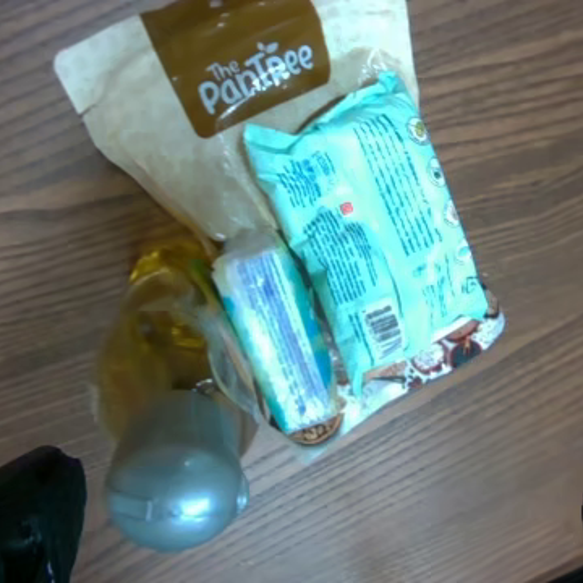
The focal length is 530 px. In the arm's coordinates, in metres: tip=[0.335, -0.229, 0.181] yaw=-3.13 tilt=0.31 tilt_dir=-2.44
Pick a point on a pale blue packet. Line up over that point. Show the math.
Pale blue packet: at (350, 177)
Spot straight below the gripper: (256, 312)
Gap right in the image: about 0.045 m
Gap up in the image: about 0.047 m
Image right, in the arm's axes = (cos(yaw), sin(yaw)) = (cos(-3.13), sin(-3.13)) = (-1.000, -0.012)
Image up, in the arm's axes = (-sin(yaw), cos(yaw)) = (0.012, -1.000)
Move = gap right * image right + gap up * image up = 0.045 * (-1.000, -0.012) + 0.047 * (0.012, -1.000) = (-0.044, -0.048) m
New position = tip + move = (0.335, -0.229) + (-0.044, -0.048) = (0.291, -0.277) m
Distance to move = sqrt((-0.044)^2 + (-0.048)^2) = 0.065 m
Lined up to begin with (within 0.02 m)? 0.065 >= 0.02, so no
